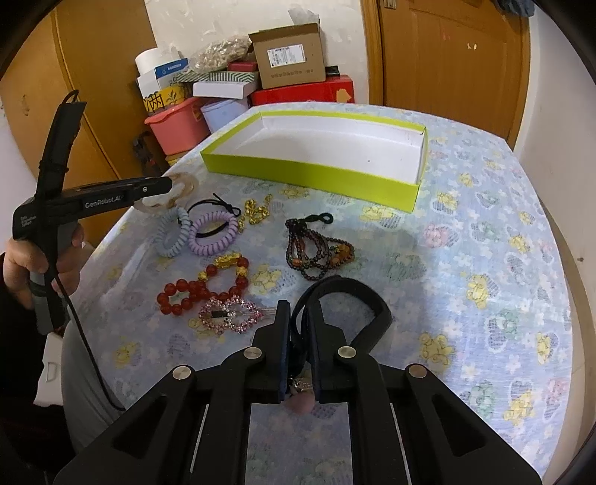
> The spot at x=173, y=359 — depth (cm)? Number only.
14.3
> If I'm looking through this camera, how far away is the spot at x=260, y=272 (cm)? Number only.
18.2
> What margin of depth does the spot at x=382, y=69 have over the spot at x=160, y=266 (cm)? Number only.
49.1
> Of the spot at x=241, y=311 and the spot at x=344, y=146, which is a longer way from the camera?
spot at x=344, y=146
> Could you work out the distance between the spot at x=160, y=266 and the spot at x=260, y=272 (cm)? Number only.
11.2
> Between the spot at x=241, y=311 and the spot at x=382, y=69, how far is it (cm)? Number only.
105.2
> Depth of the spot at x=189, y=156 from the viewer (cm)? Number only.
36.4
